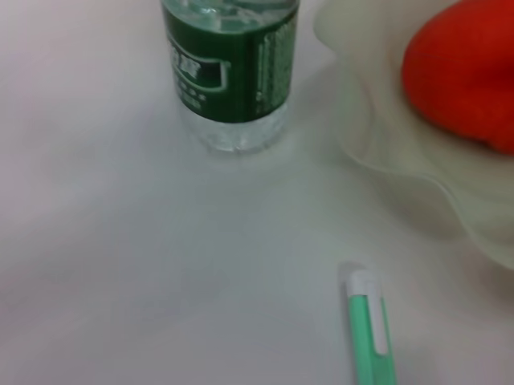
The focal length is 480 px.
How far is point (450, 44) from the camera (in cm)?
23.3
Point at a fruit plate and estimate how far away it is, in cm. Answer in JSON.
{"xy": [378, 145], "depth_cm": 26.3}
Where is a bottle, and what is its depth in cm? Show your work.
Location: (233, 73)
Edge pixels: (173, 76), (291, 76)
Apparent size = 291 − 173 = 118 px
Real size ≈ 5.5 cm
Distance = focal length × real size / apparent size = 480 × 5.5 / 118 = 22.4 cm
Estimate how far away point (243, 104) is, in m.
0.224
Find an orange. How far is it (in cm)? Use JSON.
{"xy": [466, 73], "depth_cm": 23.4}
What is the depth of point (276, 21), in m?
0.194
